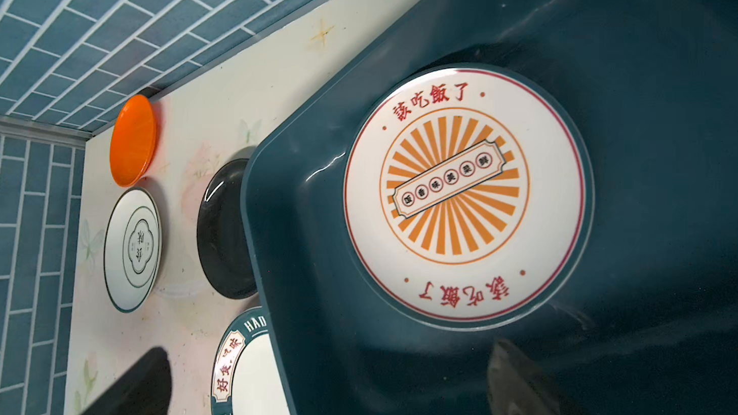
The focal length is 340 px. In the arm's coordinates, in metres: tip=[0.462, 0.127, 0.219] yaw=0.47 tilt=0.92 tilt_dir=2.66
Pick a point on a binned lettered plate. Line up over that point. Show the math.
Binned lettered plate: pixel (469, 191)
Going straight down, the gripper lands at: (477, 297)
Offset right in the picture ≈ 0.001 m
Offset up in the picture ≈ 0.069 m
Picture right, in the arm's axes = (cos(yaw), sin(yaw)) = (cos(0.47), sin(0.47)) = (0.892, 0.453)
Picture up, in the arm's axes = (-sin(yaw), cos(yaw)) = (-0.453, 0.892)
Move = offset right * picture right + offset up * picture up = 0.001 * (0.892, 0.453) + 0.069 * (-0.453, 0.892) = (-0.030, 0.062) m
New position = tip + move = (0.462, 0.127) + (-0.030, 0.062) = (0.432, 0.189) m
Length of the move = sqrt((-0.030)^2 + 0.062^2) = 0.069 m
Lined up before the move (within 0.02 m)? 0.069 >= 0.02, so no
